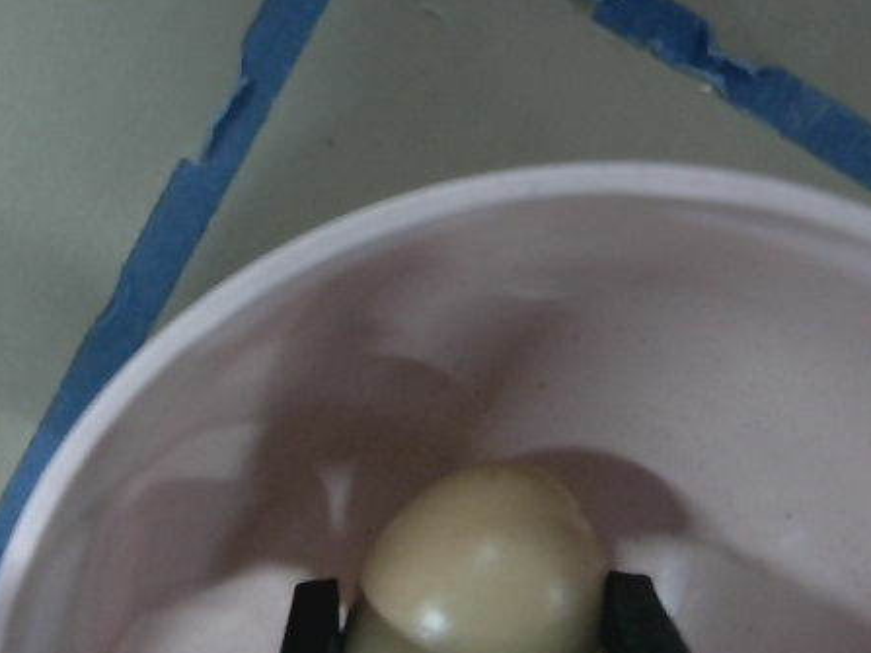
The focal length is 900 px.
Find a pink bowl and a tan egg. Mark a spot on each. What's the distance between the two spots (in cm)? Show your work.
Pink bowl: at (747, 345), depth ≈ 14.7 cm
Tan egg: at (482, 618), depth ≈ 14.0 cm
Gap across the image ≈ 6.1 cm
Depth gap = 14.7 - 14.0 = 0.7 cm
Distance = √(gap across the image² + depth gap²) = √(6.1² + 0.7²) = 6.1 cm
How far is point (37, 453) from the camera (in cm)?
17.4
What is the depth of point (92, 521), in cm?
11.8
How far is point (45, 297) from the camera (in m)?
0.169
